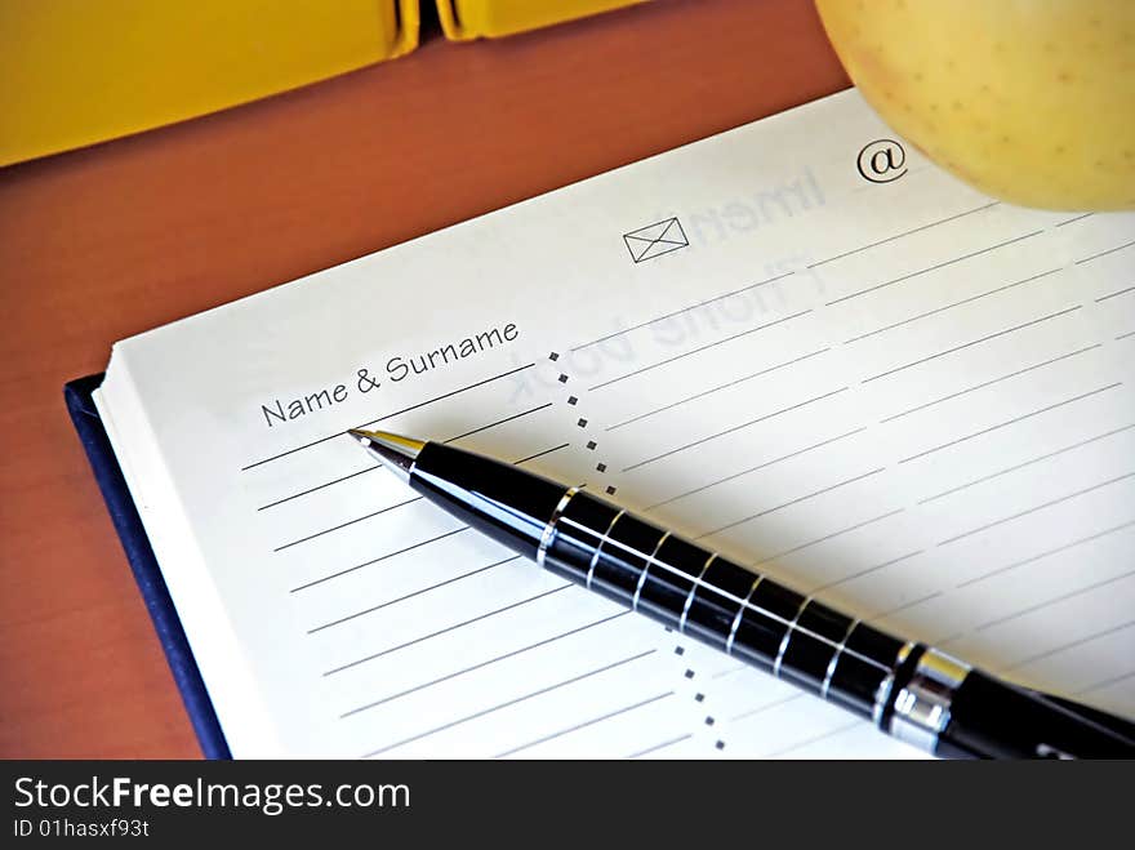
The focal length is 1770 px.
<question>i need the depth for the silver pen band at (926, 699)
[cm]</question>
<answer>Looks like 23.4 centimeters.</answer>
<question>In the real world, how wide is the pen barrel at (724, 604) in cm?</question>
<answer>1.2 centimeters or so.</answer>
<question>What distance is the pen nib at (390, 449) from the camera at in cm?</question>
<answer>About 25.3 centimeters.</answer>
<question>Between the silver pen band at (926, 699) and the pen barrel at (724, 604), what's the distance in cm?</question>
<answer>3.0 centimeters or so.</answer>
<question>How long is the silver pen band at (926, 699) in reality in cm?</question>
<answer>I'd guess 1.3 centimeters.</answer>
